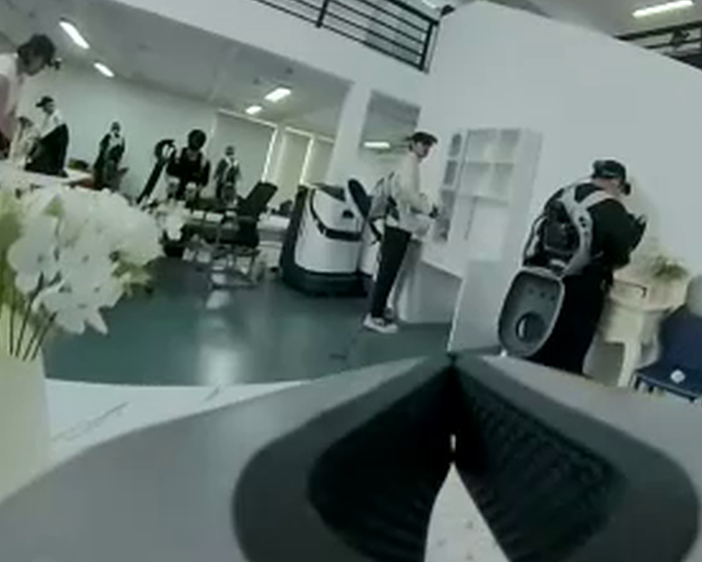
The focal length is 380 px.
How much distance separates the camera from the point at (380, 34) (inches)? About 158.1 in.
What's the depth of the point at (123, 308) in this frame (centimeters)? I'd say 263.2 cm.
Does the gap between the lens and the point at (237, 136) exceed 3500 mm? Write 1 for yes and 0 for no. 1
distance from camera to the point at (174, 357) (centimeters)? That's 224.2 cm.
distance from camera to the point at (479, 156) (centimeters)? Roughly 313.3 cm.
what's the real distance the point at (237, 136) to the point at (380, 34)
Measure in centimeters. Straight line: 396.9 cm.
